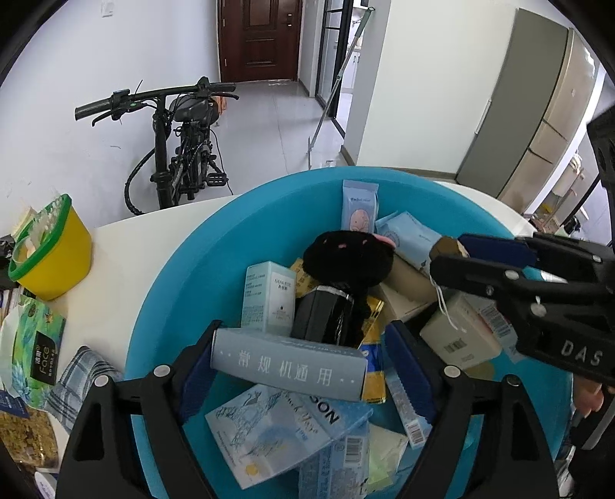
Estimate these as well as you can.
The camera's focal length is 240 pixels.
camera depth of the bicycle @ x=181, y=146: 33 in
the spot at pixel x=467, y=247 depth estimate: 5 in
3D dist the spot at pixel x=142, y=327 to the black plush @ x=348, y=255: 5 in
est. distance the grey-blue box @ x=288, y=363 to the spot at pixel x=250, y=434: 3 in
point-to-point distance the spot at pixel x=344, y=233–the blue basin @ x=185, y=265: 4 in
